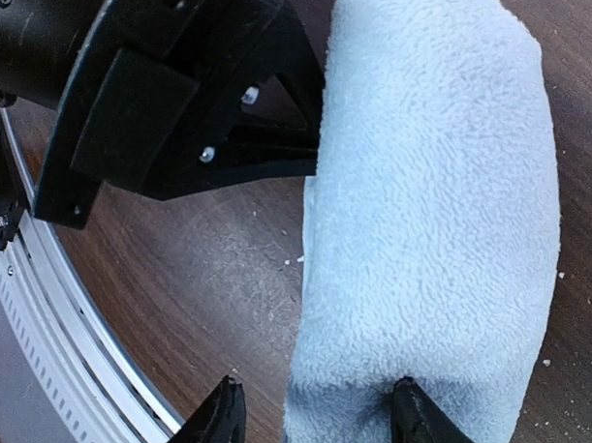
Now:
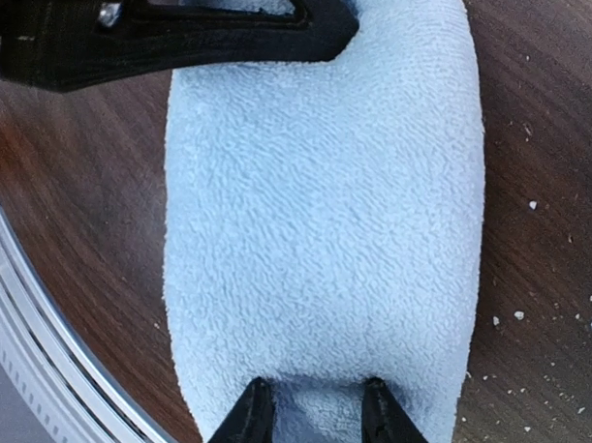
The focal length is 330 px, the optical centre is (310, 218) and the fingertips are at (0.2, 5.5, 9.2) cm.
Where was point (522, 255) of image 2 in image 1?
[552, 315]
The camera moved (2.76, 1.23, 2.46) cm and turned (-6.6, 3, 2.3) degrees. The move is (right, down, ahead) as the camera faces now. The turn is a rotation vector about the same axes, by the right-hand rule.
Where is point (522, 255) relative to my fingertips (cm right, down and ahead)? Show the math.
Same point in image 1: (552, 315)
Lens distortion: too large to triangulate
Depth by eye ≈ 10.3 cm
Right of the camera ≈ 7.8 cm
Down from the camera ≈ 1.4 cm
From the fingertips = (right, down, depth) - fingertips = (7.8, 1.4, 10.3) - (0.2, 5.5, 9.2) = (7.6, -4.1, 1.1) cm
Between the fingers? no
